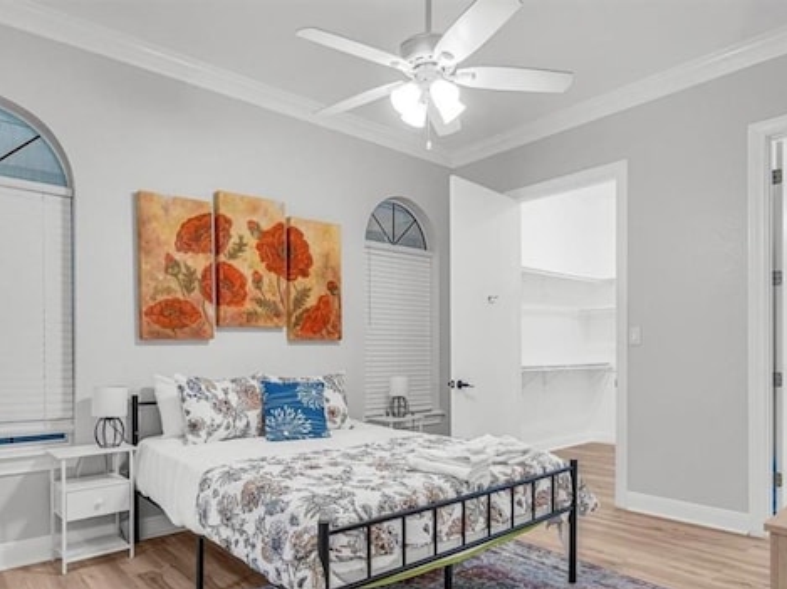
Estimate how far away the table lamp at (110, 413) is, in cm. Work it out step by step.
Edges: (111, 386), (107, 448)
Actual size ≈ 34.6 cm
Apparent size = √((111 - 107)² + (448 - 386)²) = 62 px
Focal length ≈ 570 px
Depth = focal length · actual size / apparent size = 570 · 34.6 / 62 = 318.1 cm
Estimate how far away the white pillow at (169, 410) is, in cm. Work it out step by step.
Edges: (164, 375), (174, 437)
Actual size ≈ 38.3 cm
Apparent size = √((174 - 164)² + (437 - 375)²) = 63 px
Depth = focal length · actual size / apparent size = 570 · 38.3 / 63 = 346.5 cm
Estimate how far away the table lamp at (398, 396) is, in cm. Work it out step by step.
Edges: (398, 375), (398, 417)
Actual size ≈ 35.6 cm
Apparent size = 417 - 375 = 42 px
Depth = focal length · actual size / apparent size = 570 · 35.6 / 42 = 483.1 cm
